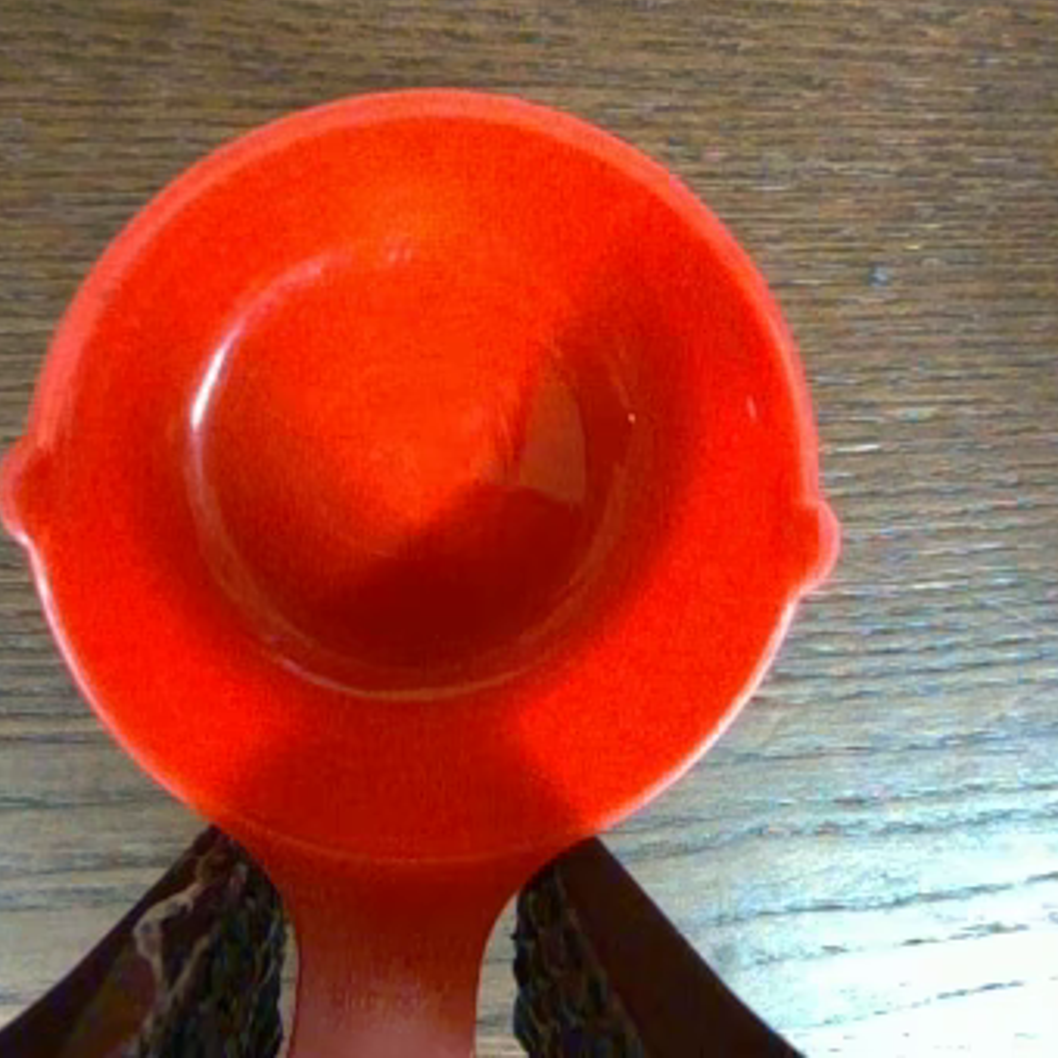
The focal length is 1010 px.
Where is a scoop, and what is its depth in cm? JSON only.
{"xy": [415, 514], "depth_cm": 9.9}
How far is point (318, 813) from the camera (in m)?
0.085
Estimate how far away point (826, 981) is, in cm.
10.9
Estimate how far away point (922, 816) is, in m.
0.108
